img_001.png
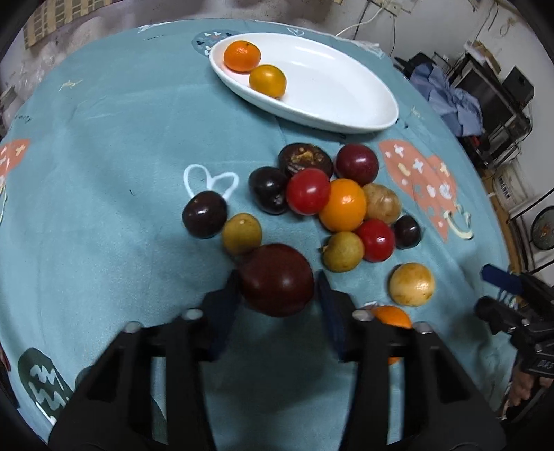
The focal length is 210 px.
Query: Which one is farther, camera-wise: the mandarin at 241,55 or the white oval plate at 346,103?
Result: The white oval plate.
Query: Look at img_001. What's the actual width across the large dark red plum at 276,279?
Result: 37 mm.
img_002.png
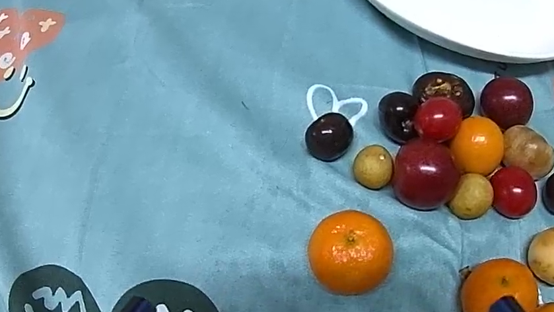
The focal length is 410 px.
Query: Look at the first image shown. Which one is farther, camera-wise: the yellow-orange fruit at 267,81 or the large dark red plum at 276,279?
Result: The yellow-orange fruit.
